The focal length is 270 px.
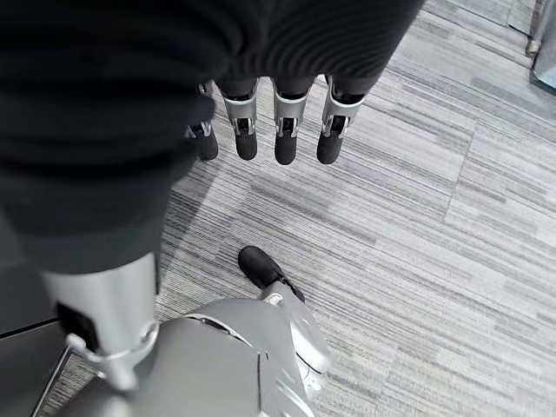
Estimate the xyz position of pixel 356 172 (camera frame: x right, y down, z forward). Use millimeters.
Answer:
(222, -118, 665)

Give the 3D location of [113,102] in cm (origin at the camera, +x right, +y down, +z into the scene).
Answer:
(-2.8, -2.2, 5.1)

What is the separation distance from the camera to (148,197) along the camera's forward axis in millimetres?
66

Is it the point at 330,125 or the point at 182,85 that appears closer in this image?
the point at 182,85

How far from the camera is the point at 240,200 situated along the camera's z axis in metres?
0.654

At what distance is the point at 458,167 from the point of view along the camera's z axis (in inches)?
26.45

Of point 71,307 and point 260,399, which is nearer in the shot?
point 71,307

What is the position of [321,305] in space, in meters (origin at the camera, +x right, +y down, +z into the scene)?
(0.124, 0.187, 0.610)

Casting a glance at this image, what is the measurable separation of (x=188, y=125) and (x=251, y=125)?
0.124m

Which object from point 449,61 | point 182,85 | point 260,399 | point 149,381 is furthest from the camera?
point 449,61

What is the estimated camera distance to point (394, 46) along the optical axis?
81 mm

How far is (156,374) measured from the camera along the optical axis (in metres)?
0.131

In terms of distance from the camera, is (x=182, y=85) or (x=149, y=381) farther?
(x=149, y=381)

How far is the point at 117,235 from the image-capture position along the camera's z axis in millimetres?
63

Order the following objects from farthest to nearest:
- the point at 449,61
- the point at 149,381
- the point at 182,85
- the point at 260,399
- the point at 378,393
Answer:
1. the point at 449,61
2. the point at 378,393
3. the point at 260,399
4. the point at 149,381
5. the point at 182,85

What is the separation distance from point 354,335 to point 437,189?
0.396m

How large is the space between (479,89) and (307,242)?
607 millimetres

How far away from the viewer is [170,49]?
0.175 feet

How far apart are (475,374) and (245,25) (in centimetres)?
79.5

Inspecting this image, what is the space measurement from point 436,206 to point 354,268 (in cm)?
25.0

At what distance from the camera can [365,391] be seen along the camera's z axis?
0.583m

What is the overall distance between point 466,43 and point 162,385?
39.74 inches

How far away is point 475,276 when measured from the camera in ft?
2.055
